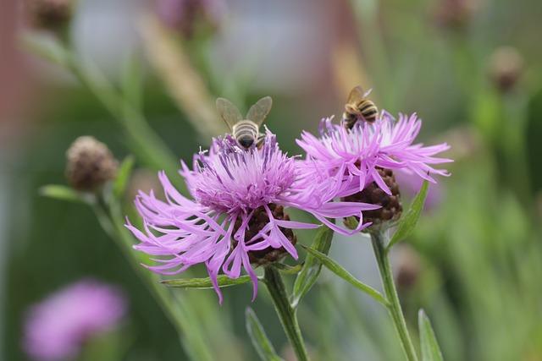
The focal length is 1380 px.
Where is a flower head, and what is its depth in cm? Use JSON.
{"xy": [234, 210], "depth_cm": 27.9}
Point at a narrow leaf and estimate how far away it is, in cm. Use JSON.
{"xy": [206, 282], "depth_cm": 26.7}
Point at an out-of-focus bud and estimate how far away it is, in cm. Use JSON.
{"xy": [90, 164], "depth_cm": 37.1}
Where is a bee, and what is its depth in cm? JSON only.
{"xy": [246, 123], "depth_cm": 30.2}
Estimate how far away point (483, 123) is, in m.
0.47
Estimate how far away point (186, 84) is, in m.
0.45
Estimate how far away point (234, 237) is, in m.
0.27
